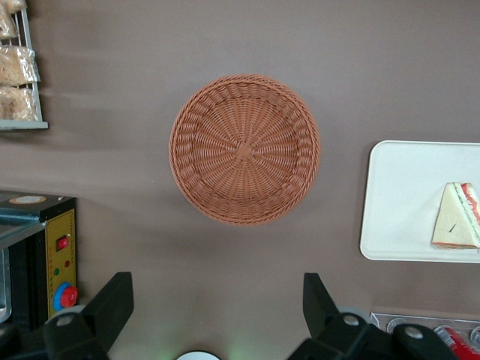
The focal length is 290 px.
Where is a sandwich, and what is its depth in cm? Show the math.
Location: (457, 226)
Edges: (456, 182), (456, 248)
Size in the image = 248 - 182 = 66 px
True size ~ 14.0 cm
Depth = focal length * true size / size in the image = 290 * 14.0 / 66 = 61.5 cm
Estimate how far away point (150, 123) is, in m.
0.614
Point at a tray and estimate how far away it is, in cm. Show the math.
Location: (409, 172)
Edges: (419, 260), (423, 142)
Size in the image = sqrt((423 - 419)**2 + (260 - 142)**2) = 118 px
True size ~ 26.7 cm
Depth = focal length * true size / size in the image = 290 * 26.7 / 118 = 65.6 cm
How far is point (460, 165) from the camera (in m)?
0.614
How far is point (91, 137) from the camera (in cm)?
62.2
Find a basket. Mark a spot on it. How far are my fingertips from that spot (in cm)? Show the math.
Where the fingertips would meet: pixel (220, 277), depth ~ 16.3 cm
Basket: pixel (244, 149), depth ~ 60.4 cm
Ahead = object depth - fingertip depth = 60.4 - 16.3 = 44.1 cm
Right of the fingertips ~ 1.6 cm
Down from the fingertips ~ -12.3 cm
Straight-line distance = sqrt(ahead**2 + right**2 + down**2) = sqrt(44.1**2 + 1.6**2 + (-12.3)**2) = 45.8 cm
